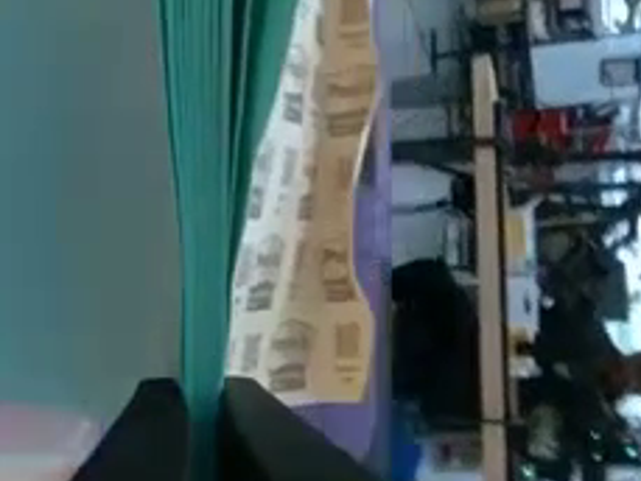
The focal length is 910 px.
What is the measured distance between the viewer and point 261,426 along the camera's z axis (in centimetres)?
9.1

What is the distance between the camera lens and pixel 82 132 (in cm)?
11.9

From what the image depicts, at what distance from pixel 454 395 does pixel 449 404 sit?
2.6 cm

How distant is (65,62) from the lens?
0.121m

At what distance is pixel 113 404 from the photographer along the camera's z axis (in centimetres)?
12.0

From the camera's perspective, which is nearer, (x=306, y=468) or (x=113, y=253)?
(x=306, y=468)

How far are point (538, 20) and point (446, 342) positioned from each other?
7.457 feet

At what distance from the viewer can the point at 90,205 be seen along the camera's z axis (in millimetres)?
120

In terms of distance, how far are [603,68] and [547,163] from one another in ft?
5.265

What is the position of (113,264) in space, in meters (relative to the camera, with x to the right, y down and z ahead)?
(-0.027, 0.003, 0.118)

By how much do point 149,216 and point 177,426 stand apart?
32mm

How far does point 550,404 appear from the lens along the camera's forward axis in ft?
8.249

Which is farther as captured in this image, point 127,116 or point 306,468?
point 127,116

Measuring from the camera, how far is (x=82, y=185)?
120 mm

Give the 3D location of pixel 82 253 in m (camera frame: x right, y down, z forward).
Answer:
(-0.033, 0.002, 0.122)

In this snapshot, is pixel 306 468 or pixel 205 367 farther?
pixel 205 367

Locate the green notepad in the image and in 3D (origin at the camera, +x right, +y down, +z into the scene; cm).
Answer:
(88, 130), at (-3.1, -1.5, 11.9)

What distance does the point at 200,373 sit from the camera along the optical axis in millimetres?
105
